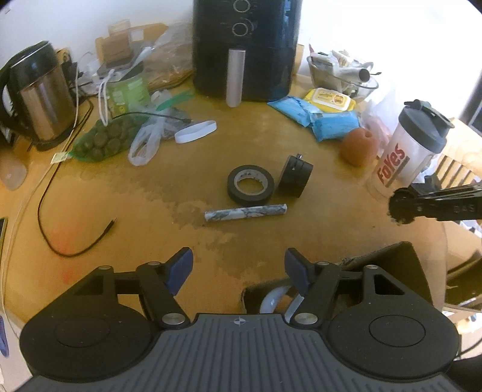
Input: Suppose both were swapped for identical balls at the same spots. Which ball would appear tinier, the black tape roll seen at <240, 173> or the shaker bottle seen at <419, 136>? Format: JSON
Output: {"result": "the black tape roll"}
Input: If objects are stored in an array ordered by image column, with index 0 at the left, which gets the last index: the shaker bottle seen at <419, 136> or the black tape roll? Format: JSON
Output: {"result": "the shaker bottle"}
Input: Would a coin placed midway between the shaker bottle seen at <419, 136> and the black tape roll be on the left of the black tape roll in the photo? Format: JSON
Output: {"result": "no"}
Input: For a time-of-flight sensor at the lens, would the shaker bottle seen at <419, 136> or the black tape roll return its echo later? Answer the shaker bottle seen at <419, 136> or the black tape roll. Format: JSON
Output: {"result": "the black tape roll"}
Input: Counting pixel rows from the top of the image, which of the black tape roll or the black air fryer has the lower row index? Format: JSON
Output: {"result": "the black air fryer"}
